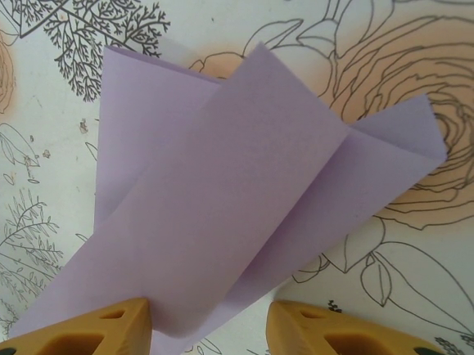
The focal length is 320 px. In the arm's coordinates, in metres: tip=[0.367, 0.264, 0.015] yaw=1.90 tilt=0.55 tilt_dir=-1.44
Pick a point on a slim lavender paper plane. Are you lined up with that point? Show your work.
Slim lavender paper plane: pixel (395, 146)
Spot straight below the gripper: (214, 313)
Gap right in the picture ≈ 0.038 m
Gap up in the picture ≈ 0.053 m
Picture right, in the arm's axes = (cos(yaw), sin(yaw)) = (cos(1.90), sin(1.90)) = (-0.323, 0.946)
Picture up, in the arm's axes = (-sin(yaw), cos(yaw)) = (-0.946, -0.323)
Move = gap right × picture right + gap up × picture up = 0.038 × (-0.323, 0.946) + 0.053 × (-0.946, -0.323) = (-0.062, 0.019) m
Goal = tip + move = (0.367, 0.264) + (-0.062, 0.019) = (0.305, 0.283) m
Distance to move = √((-0.062)² + 0.019²) = 0.065 m
Lined up (within 0.02 m)? 0.065 ≥ 0.02, so no
